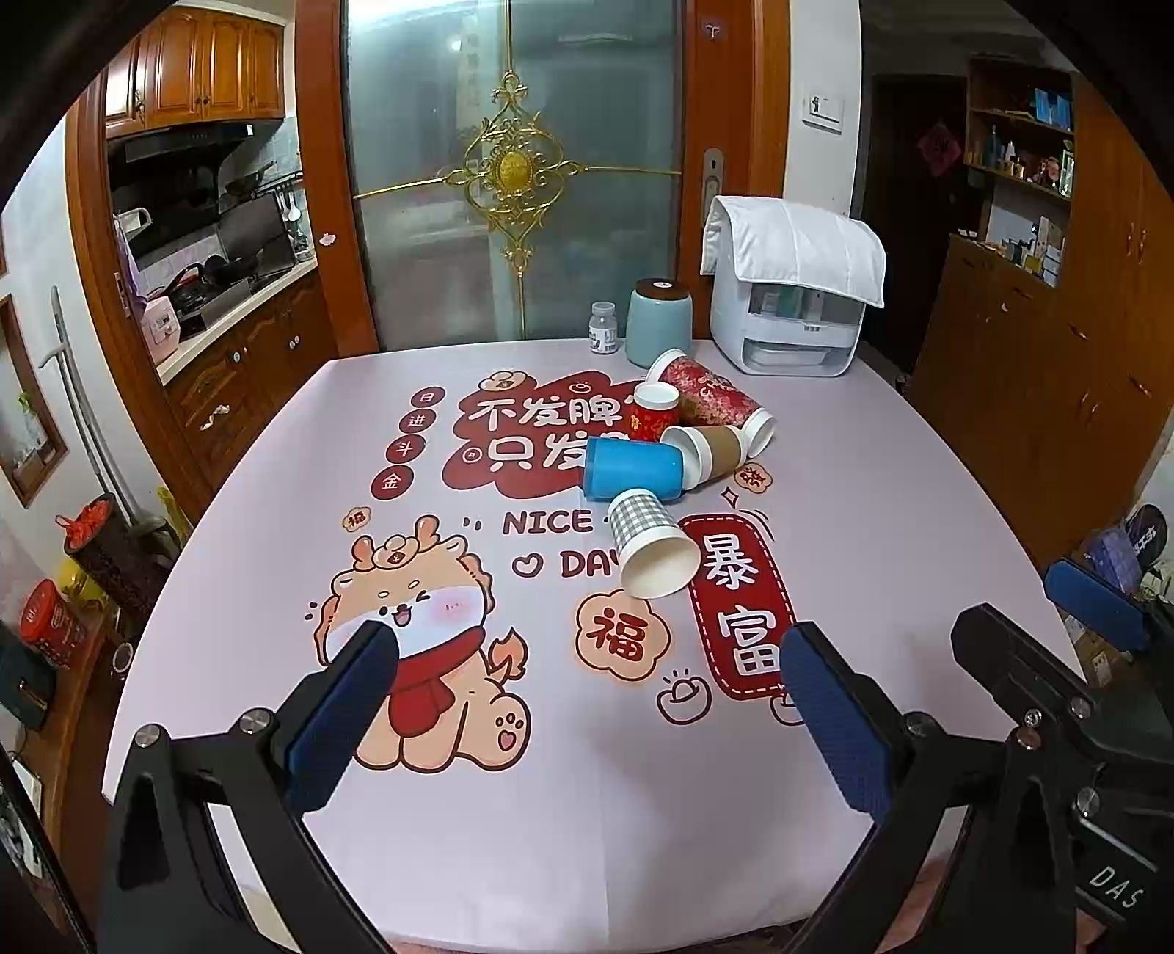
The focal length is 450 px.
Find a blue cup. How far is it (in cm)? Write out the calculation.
Pixel: (635, 470)
Opposite edges: (584, 469), (682, 469)
Size in the image = 682 − 584 = 98 px
Real size ≈ 10.1 cm
Depth = focal length × real size / size in the image = 450 × 10.1 / 98 = 46.4 cm
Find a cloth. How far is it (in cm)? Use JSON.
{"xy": [801, 251], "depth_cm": 55.1}
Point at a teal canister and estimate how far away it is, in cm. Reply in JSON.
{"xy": [659, 321], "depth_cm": 66.5}
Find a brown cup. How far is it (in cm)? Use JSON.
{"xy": [709, 450], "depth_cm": 47.1}
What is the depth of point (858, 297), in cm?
58.6
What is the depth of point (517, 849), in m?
0.242
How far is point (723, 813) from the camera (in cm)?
25.8
